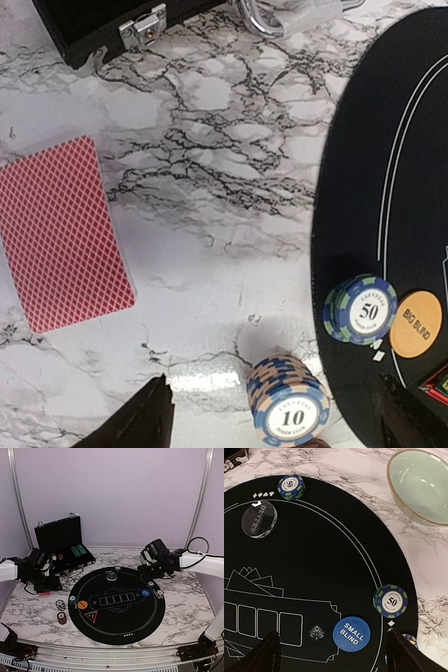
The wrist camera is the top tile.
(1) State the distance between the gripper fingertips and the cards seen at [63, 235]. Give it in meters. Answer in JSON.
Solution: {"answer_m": 0.120}
